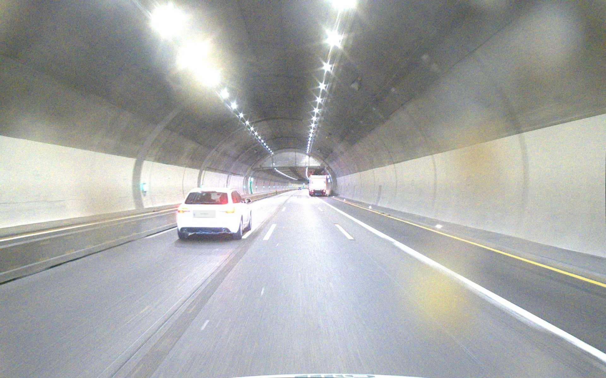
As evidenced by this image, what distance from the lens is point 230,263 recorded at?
1011cm

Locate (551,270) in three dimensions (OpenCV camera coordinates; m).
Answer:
(4.60, 1.52, 9.63)

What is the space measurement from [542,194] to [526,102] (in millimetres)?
2482

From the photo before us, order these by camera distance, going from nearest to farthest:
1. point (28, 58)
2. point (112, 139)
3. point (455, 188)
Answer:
point (28, 58) → point (455, 188) → point (112, 139)

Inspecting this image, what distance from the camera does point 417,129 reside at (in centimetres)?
2569

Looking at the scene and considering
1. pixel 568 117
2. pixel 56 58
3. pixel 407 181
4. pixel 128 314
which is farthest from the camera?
pixel 407 181

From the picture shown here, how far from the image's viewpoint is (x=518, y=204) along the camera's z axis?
15717mm

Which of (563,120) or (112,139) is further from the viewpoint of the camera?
(112,139)

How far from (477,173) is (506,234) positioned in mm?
4188

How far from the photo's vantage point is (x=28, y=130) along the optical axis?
1823 centimetres

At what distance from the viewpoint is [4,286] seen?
25.0 feet

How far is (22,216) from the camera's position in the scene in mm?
18210

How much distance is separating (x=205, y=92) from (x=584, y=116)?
960 inches

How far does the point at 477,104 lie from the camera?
57.0ft

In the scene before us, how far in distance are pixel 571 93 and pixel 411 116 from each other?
43.5 feet

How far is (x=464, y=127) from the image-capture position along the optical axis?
19668mm

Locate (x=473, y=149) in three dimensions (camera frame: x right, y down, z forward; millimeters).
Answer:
(6328, -1327, 19477)

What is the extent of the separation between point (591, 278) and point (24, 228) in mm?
16125

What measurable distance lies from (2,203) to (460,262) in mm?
14980

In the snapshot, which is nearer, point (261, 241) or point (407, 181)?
point (261, 241)

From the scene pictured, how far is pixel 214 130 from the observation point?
44018 millimetres

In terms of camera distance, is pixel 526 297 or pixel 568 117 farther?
pixel 568 117

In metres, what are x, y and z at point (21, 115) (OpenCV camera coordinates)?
(-9.74, -2.30, 17.35)
